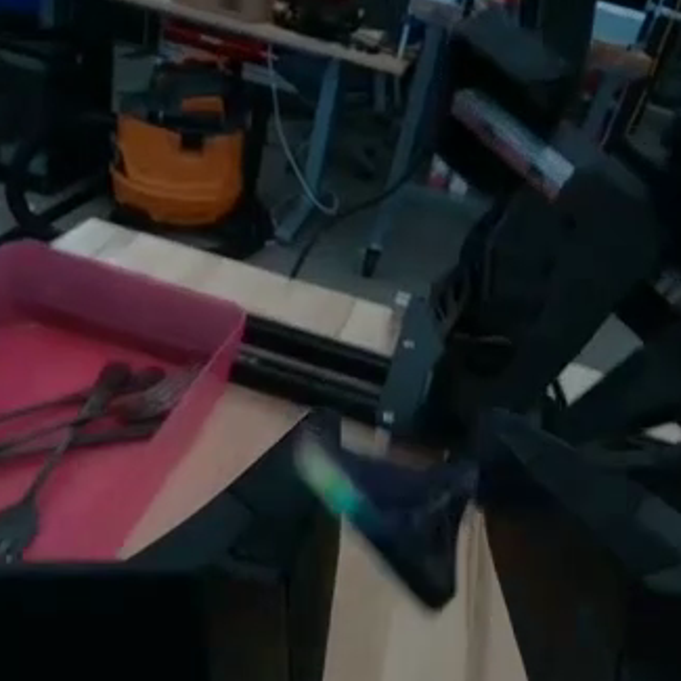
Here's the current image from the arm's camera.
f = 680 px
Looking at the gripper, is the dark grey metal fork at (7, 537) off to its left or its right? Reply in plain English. Horizontally, the dark grey metal fork at (7, 537) is offset from the gripper to the left.
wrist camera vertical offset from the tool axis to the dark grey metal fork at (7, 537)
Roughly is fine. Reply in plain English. The up/down move of the end effector in its own frame that lines it up with the dark grey metal fork at (7, 537) is 17cm down.
